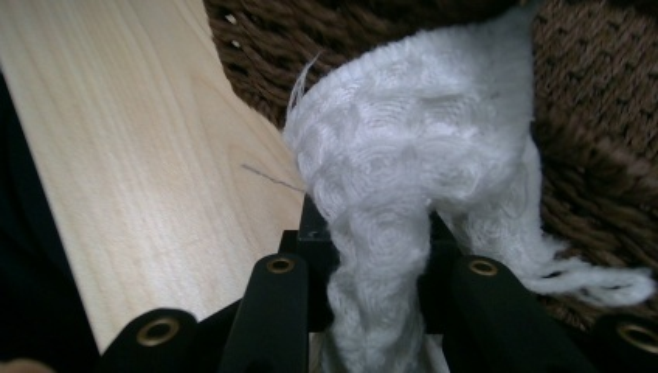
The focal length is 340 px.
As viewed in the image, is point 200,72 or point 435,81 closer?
point 435,81

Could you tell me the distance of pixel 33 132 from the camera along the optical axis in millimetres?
135

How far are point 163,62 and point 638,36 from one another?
229 millimetres

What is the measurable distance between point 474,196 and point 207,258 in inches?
3.65

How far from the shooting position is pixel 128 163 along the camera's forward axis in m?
0.132

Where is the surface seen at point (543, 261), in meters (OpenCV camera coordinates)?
(0.052, 0.018, 0.081)

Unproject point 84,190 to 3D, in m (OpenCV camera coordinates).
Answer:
(-0.092, 0.002, 0.126)

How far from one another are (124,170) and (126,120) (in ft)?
0.078

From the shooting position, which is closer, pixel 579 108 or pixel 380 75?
pixel 380 75

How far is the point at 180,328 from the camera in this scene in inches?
2.23

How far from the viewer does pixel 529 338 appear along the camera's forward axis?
1.99 inches

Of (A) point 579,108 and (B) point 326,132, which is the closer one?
(B) point 326,132

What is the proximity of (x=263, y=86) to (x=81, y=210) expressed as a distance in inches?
3.19

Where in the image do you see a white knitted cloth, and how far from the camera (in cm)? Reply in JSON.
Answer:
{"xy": [404, 163], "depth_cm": 6.5}

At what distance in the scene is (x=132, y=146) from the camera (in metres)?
0.136

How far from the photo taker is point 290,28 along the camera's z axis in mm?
95

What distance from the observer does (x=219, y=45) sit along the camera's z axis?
12.7 cm

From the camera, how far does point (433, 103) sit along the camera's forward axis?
63mm
